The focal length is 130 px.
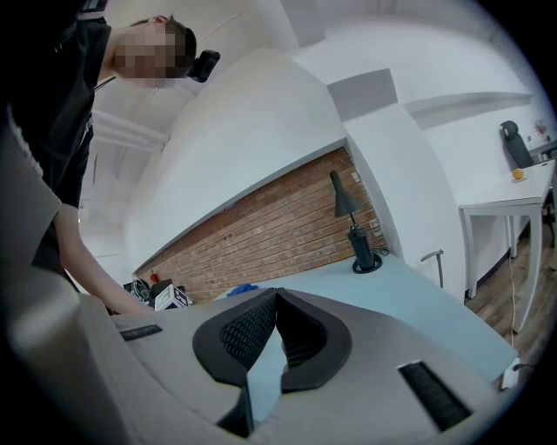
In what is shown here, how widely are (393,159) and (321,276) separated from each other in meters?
0.705

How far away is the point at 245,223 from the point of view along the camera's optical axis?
3.309 ft

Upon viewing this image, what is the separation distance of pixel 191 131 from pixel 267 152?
108.4 cm

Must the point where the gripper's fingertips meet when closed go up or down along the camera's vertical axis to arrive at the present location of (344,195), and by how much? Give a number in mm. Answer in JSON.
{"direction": "up", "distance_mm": 173}

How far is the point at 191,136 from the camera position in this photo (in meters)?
1.092

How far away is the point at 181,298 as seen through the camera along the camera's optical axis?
0.255m

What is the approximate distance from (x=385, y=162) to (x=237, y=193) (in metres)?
0.887

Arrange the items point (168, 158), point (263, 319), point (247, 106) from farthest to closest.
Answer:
1. point (168, 158)
2. point (247, 106)
3. point (263, 319)

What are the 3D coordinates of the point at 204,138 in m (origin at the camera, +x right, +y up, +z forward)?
(-0.687, 0.772, 1.005)

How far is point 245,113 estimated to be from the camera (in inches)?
32.88

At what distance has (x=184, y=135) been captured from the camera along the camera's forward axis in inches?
45.62

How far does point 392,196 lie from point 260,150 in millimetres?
795

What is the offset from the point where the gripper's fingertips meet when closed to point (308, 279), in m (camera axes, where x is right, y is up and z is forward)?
(0.171, -0.270, 0.588)

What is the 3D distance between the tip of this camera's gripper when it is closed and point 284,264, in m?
0.835

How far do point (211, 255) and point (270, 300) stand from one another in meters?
1.275

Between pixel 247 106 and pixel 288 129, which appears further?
pixel 247 106

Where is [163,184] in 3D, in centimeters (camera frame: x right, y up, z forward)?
(-146.0, 46.9, 130.9)

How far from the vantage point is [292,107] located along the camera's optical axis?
70.5cm

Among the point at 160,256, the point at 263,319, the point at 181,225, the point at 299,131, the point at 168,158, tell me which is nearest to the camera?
the point at 263,319

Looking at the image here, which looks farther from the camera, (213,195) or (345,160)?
(213,195)

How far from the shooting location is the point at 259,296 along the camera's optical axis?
92 mm

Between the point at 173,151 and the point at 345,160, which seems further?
the point at 173,151

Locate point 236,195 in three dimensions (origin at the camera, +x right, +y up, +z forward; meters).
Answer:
(-0.299, 0.187, 0.883)

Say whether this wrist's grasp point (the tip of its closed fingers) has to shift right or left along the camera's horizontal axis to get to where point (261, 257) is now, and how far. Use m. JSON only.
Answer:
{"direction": "left", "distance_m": 0.126}

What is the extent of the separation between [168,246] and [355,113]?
220.6 cm

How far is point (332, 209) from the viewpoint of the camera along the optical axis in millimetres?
782

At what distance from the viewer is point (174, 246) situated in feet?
4.697
